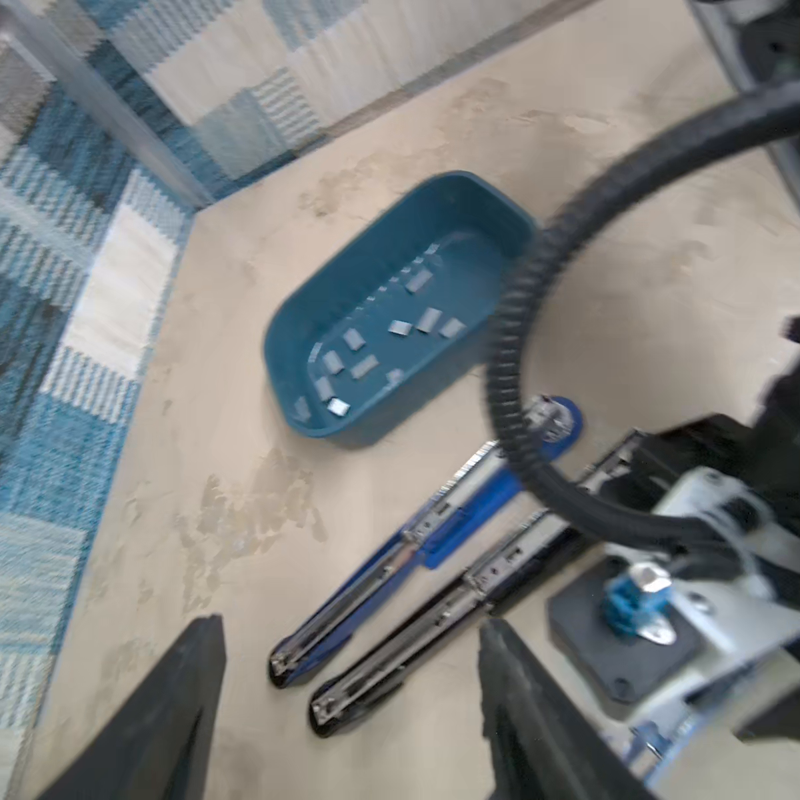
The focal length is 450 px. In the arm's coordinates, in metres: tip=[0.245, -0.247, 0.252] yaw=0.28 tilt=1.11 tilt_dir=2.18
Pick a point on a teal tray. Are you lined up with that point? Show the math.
Teal tray: at (341, 432)
Spot straight below the gripper: (559, 663)
Gap right in the picture ≈ -0.114 m
Gap up in the picture ≈ 0.147 m
Picture right, in the arm's axes = (cos(yaw), sin(yaw)) = (cos(0.28), sin(0.28)) = (0.961, 0.276)
Picture up, in the arm's axes = (-sin(yaw), cos(yaw)) = (-0.276, 0.961)
Move = gap right × picture right + gap up × picture up = -0.114 × (0.961, 0.276) + 0.147 × (-0.276, 0.961) = (-0.150, 0.110) m
Target = tip + move = (0.245, -0.247) + (-0.150, 0.110) = (0.095, -0.137) m
Distance to move = √((-0.150)² + 0.110²) = 0.186 m
Lined up (within 0.02 m)? 0.186 ≥ 0.02, so no
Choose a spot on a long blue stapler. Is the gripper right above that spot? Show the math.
Long blue stapler: at (424, 541)
Spot straight below the gripper: (559, 663)
Gap right in the picture ≈ -0.068 m
Gap up in the picture ≈ 0.072 m
Picture right, in the arm's axes = (cos(yaw), sin(yaw)) = (cos(0.28), sin(0.28)) = (0.961, 0.276)
Picture up, in the arm's axes = (-sin(yaw), cos(yaw)) = (-0.276, 0.961)
Move = gap right × picture right + gap up × picture up = -0.068 × (0.961, 0.276) + 0.072 × (-0.276, 0.961) = (-0.085, 0.050) m
Target = tip + move = (0.245, -0.247) + (-0.085, 0.050) = (0.160, -0.197) m
Distance to move = √((-0.085)² + 0.050²) = 0.099 m
Lined up (within 0.02 m)? 0.099 ≥ 0.02, so no
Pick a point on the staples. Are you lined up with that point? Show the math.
Staples: at (429, 319)
Spot straight below the gripper: (559, 663)
Gap right in the picture ≈ -0.050 m
Gap up in the picture ≈ 0.262 m
Picture right, in the arm's axes = (cos(yaw), sin(yaw)) = (cos(0.28), sin(0.28)) = (0.961, 0.276)
Picture up, in the arm's axes = (-sin(yaw), cos(yaw)) = (-0.276, 0.961)
Move = gap right × picture right + gap up × picture up = -0.050 × (0.961, 0.276) + 0.262 × (-0.276, 0.961) = (-0.120, 0.238) m
Target = tip + move = (0.245, -0.247) + (-0.120, 0.238) = (0.125, -0.009) m
Distance to move = √((-0.120)² + 0.238²) = 0.267 m
Lined up (within 0.02 m)? 0.267 ≥ 0.02, so no
